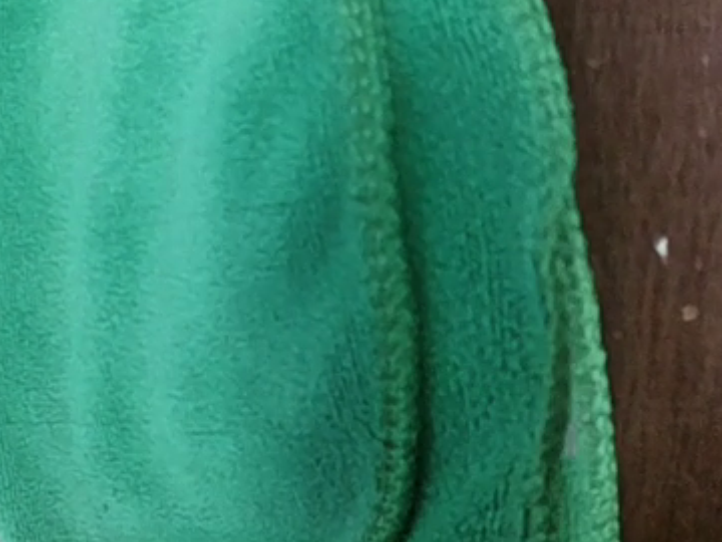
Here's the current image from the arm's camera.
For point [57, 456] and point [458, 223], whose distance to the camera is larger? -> point [57, 456]
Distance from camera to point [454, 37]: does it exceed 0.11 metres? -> nope
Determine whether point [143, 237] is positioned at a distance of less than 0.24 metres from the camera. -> yep
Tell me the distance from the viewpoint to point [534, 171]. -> 0.085 metres
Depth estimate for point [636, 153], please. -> 0.086 metres
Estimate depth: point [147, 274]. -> 0.125 metres
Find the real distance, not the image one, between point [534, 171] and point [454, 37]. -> 0.022 metres
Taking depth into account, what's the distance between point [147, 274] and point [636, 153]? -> 0.089 metres
